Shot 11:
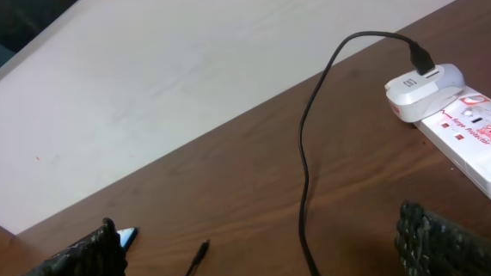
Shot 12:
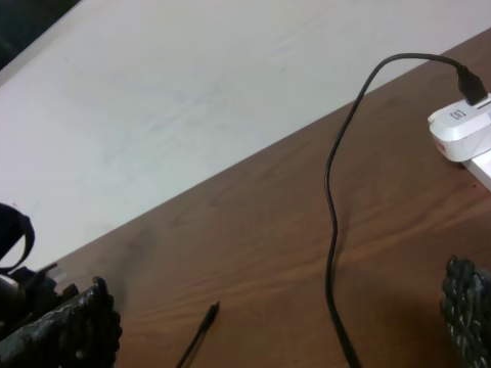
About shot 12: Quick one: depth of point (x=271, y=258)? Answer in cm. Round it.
About 38 cm
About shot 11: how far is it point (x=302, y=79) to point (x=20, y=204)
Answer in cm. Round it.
About 90 cm
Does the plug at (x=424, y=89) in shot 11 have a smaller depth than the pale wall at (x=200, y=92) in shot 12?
Yes
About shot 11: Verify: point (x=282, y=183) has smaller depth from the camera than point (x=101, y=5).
Yes
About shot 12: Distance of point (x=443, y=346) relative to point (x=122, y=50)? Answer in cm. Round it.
About 59 cm
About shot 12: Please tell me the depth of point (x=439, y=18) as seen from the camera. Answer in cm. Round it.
About 49 cm
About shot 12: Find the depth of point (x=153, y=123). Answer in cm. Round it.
About 63 cm
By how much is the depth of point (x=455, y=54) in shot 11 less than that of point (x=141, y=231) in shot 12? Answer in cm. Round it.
29 cm
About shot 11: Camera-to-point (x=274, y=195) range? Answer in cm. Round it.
About 37 cm
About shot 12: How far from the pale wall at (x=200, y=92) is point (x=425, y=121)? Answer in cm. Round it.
About 37 cm
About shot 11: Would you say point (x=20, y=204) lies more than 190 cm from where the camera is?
No
